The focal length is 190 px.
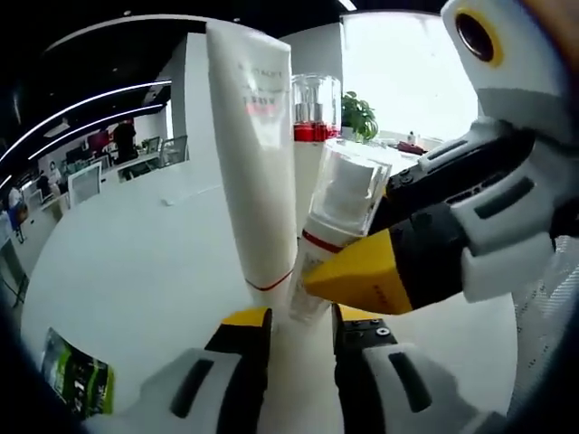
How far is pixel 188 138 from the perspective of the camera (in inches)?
86.88

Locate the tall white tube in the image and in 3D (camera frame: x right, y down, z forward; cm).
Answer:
(254, 154), at (-1.7, -2.8, 8.0)

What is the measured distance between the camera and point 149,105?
11.432 ft

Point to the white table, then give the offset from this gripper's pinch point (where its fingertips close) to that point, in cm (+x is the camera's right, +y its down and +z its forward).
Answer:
(136,271), offset (-18.3, 1.4, 3.8)

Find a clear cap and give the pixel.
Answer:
[339,212]

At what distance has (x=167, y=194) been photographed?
0.392 metres

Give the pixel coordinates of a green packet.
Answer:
[77,375]

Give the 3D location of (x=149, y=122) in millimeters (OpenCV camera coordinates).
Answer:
(-3748, -2484, 3489)

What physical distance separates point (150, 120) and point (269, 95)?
560.5 cm

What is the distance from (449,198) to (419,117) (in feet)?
7.962

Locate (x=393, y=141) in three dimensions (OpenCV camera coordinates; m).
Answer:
(0.870, -0.657, 1.400)

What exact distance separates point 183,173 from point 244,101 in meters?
0.647

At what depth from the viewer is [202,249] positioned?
0.685 feet

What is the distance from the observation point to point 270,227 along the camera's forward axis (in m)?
0.096

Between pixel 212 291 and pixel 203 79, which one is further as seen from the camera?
pixel 203 79

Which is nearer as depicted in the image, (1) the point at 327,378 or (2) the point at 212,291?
(1) the point at 327,378

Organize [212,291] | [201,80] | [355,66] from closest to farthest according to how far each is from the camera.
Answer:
[212,291], [355,66], [201,80]

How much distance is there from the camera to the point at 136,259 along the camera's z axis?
181 mm

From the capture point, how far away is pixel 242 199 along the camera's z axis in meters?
0.089

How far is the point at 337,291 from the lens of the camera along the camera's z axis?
6.5 centimetres

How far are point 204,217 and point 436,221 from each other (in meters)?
0.298
